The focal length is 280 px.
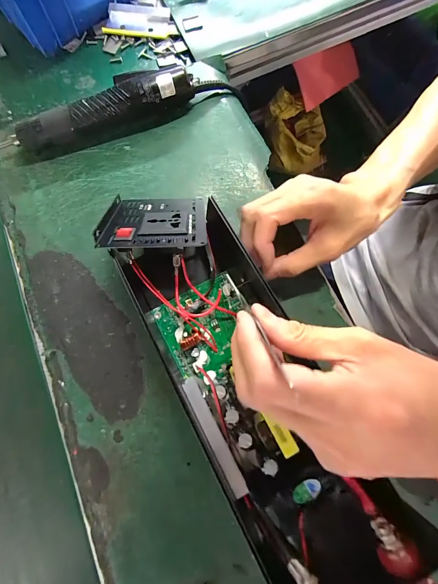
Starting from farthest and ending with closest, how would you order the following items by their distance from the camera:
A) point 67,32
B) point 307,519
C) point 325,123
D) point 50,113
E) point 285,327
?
point 325,123 → point 67,32 → point 50,113 → point 307,519 → point 285,327

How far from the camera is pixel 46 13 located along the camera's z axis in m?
0.236

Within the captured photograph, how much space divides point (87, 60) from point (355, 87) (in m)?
0.944

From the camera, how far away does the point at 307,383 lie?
5.71 inches

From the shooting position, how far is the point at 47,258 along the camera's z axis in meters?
0.262

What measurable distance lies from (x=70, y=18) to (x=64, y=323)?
0.355 meters

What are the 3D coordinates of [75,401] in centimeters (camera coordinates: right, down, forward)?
(-13.3, 9.6, 25.6)

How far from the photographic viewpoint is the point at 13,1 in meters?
0.210

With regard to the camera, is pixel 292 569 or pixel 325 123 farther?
pixel 325 123

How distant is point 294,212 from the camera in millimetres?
217

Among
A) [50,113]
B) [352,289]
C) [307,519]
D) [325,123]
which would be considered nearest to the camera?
[307,519]

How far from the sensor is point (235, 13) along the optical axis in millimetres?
329

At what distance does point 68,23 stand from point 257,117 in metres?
0.827

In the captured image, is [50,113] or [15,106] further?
[15,106]

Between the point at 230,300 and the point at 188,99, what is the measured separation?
231 millimetres

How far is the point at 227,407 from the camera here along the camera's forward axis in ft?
0.788

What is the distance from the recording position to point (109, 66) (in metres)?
0.289

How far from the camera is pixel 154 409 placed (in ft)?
0.861

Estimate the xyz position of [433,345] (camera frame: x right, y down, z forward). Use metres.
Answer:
(0.247, 0.055, 0.380)

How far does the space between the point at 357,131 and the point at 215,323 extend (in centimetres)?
110.7

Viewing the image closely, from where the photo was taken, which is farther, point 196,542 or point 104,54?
point 104,54

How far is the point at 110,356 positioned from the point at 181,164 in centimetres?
21.4

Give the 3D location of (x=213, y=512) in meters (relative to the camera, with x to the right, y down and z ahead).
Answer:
(-0.009, 0.174, 0.261)
